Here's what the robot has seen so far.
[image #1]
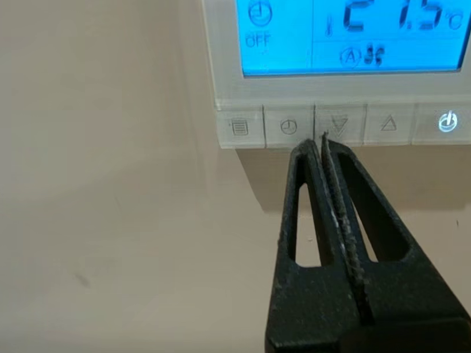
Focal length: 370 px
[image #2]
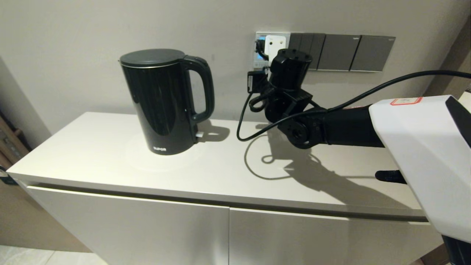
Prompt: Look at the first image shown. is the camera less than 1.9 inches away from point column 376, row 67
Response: no

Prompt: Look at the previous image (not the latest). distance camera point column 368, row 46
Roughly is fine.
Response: The camera is 4 inches from point column 368, row 46.

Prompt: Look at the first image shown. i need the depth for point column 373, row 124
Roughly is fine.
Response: It's 4 inches away.

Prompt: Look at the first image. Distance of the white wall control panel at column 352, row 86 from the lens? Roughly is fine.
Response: Roughly 4 inches from the viewpoint.

